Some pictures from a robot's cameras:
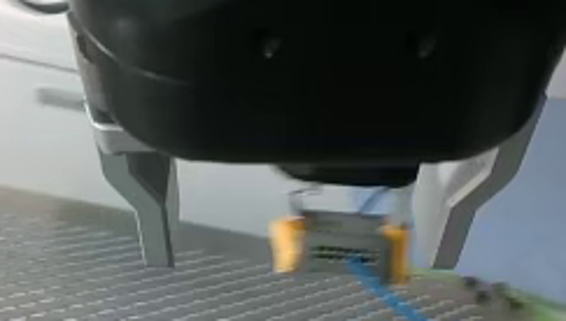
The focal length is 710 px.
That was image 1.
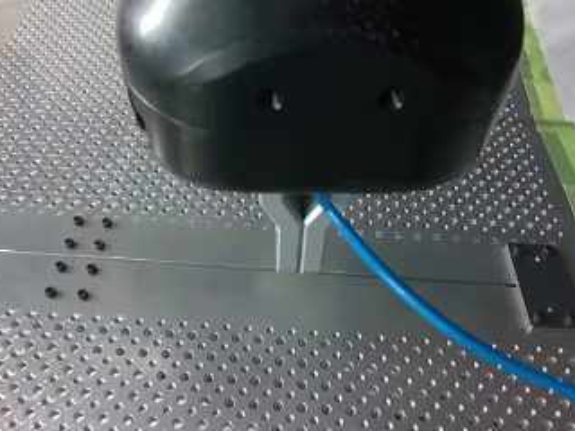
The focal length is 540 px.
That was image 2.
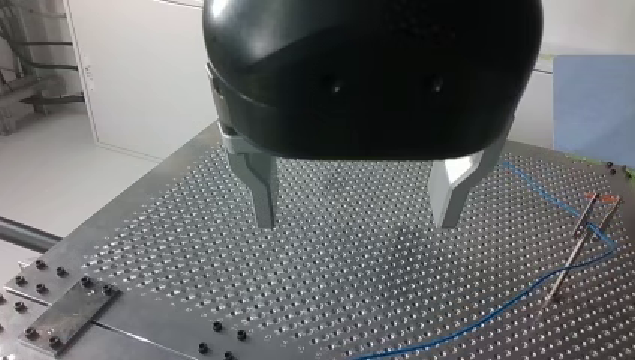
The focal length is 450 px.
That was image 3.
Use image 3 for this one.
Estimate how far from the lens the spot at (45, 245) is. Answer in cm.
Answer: 63.9
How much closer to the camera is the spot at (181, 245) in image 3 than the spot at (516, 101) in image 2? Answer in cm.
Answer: 13.1
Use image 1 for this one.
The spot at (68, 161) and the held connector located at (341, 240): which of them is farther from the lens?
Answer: spot at (68, 161)
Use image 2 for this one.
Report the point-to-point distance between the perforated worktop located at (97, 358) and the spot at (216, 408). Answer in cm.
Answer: 11.4
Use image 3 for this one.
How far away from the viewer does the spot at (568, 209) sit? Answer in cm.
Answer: 78.3
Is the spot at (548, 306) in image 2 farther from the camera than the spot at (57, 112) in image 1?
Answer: No
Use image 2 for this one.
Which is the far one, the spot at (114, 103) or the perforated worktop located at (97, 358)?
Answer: spot at (114, 103)
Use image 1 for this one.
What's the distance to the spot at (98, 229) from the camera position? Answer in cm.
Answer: 60.2
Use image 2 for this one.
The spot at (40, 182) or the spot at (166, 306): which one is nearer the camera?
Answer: spot at (166, 306)
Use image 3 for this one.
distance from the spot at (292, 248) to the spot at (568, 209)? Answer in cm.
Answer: 48.9
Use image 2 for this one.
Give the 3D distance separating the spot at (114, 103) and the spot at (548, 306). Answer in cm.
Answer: 55.2
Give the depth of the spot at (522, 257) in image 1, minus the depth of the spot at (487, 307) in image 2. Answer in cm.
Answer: 23.4
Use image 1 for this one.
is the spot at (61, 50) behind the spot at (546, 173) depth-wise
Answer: Yes
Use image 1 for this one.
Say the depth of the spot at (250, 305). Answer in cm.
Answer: 52.4
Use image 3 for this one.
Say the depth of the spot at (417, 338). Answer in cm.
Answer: 52.9
